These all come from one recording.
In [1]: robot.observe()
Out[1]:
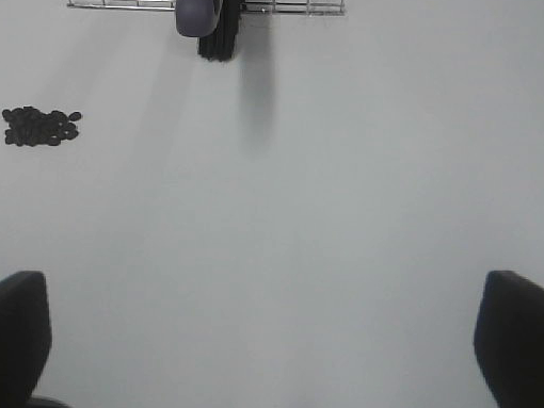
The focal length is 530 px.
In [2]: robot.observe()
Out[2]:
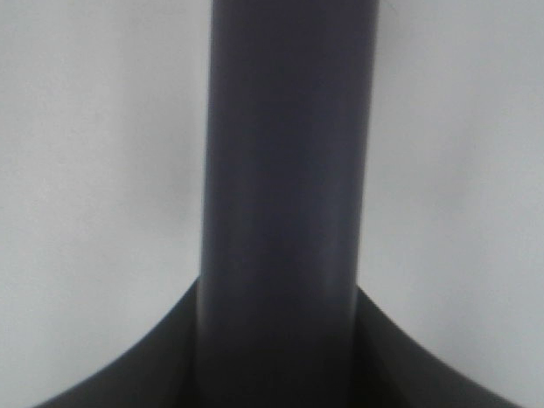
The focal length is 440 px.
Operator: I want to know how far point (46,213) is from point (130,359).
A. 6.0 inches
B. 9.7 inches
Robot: A. 6.0 inches
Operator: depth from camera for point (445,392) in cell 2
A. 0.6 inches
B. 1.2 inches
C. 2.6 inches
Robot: C. 2.6 inches
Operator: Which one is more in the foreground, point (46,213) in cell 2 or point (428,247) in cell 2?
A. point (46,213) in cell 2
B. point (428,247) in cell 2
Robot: A. point (46,213) in cell 2
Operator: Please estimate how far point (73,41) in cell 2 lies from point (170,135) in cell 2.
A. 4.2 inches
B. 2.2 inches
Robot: B. 2.2 inches
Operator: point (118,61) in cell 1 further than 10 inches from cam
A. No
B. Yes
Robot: B. Yes
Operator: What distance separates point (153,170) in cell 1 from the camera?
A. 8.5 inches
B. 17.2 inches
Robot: B. 17.2 inches
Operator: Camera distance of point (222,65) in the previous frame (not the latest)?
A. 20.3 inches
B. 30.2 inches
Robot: A. 20.3 inches
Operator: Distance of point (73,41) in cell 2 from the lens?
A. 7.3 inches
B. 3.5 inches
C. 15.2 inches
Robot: A. 7.3 inches
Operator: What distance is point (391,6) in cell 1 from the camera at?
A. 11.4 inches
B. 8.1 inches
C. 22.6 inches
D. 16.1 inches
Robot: C. 22.6 inches
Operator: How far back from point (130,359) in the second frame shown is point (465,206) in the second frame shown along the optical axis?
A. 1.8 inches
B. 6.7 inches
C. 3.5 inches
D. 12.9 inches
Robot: B. 6.7 inches
